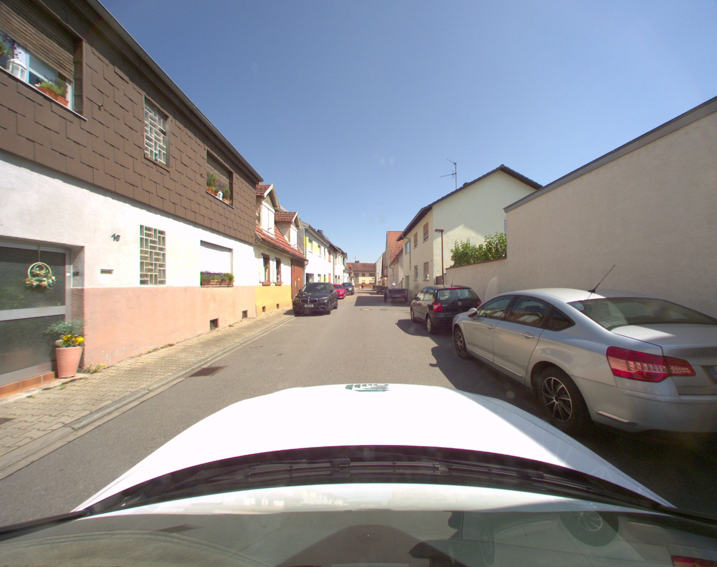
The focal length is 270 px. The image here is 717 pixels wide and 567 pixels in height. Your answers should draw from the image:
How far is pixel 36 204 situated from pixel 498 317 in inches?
271

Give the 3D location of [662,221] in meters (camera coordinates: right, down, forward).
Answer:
(4.75, -0.94, 4.26)

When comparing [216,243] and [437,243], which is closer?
[216,243]

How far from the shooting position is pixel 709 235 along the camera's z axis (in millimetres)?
3684

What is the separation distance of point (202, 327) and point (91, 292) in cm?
335

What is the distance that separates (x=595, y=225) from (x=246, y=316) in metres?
11.2

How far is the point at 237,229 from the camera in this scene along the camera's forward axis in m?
9.93

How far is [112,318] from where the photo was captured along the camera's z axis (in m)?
4.91

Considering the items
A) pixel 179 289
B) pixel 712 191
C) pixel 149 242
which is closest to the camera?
pixel 712 191

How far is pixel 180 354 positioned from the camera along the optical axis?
577 centimetres

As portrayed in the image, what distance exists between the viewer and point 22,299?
12.6ft

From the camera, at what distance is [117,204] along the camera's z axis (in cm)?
507

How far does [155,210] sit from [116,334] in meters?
2.75

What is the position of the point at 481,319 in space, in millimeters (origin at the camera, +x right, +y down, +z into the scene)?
(2075, 654, 4707)

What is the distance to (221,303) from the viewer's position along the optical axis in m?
8.85

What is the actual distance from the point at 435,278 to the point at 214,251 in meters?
12.8

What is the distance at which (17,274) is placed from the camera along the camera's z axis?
378 cm

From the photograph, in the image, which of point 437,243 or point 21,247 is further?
point 437,243

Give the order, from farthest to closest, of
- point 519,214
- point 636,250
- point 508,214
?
point 508,214
point 519,214
point 636,250

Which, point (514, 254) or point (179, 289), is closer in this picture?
point (179, 289)

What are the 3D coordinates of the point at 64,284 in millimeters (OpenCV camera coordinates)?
(-4845, 38, 4339)

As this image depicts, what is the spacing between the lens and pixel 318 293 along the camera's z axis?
13475 mm

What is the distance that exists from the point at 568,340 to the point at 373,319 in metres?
8.72
